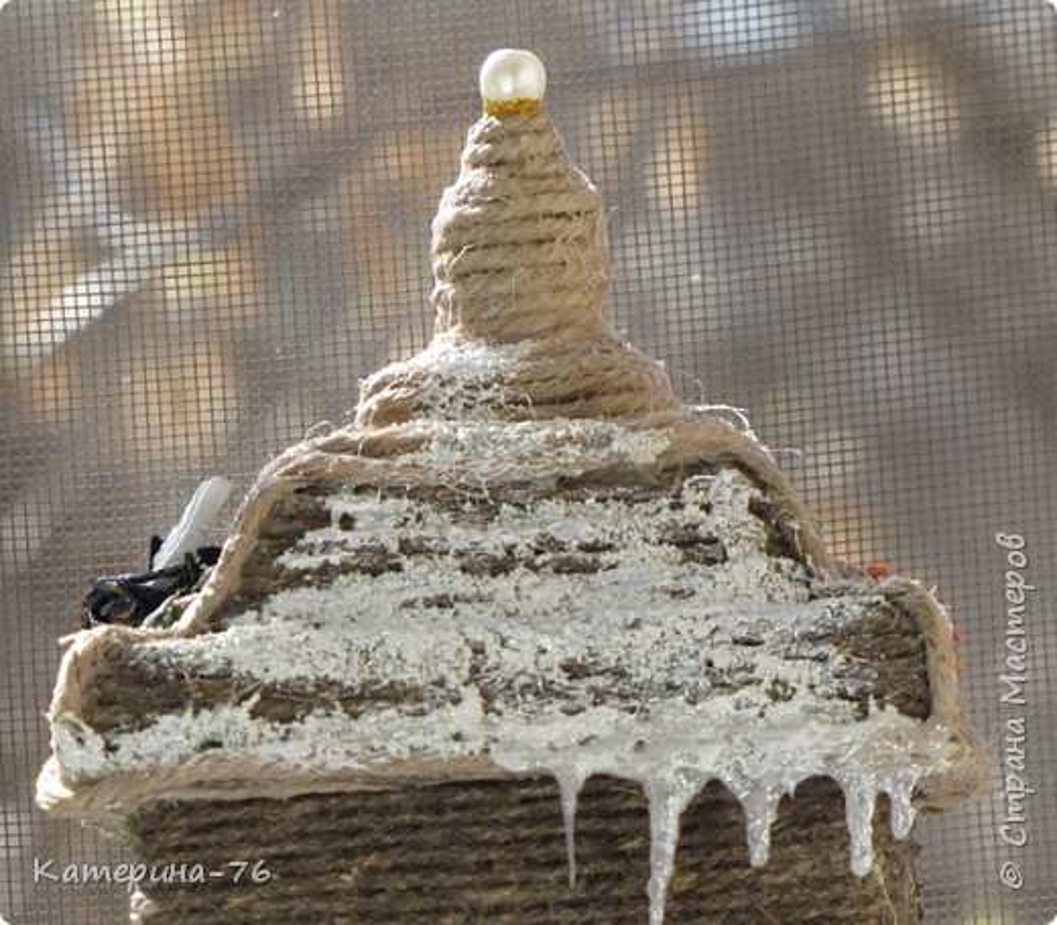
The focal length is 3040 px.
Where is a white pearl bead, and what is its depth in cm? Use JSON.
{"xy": [513, 76], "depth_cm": 43.3}
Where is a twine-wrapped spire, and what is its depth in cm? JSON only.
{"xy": [517, 281], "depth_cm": 42.5}
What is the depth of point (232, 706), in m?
0.40
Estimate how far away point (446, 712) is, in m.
0.40
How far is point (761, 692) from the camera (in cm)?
39.8
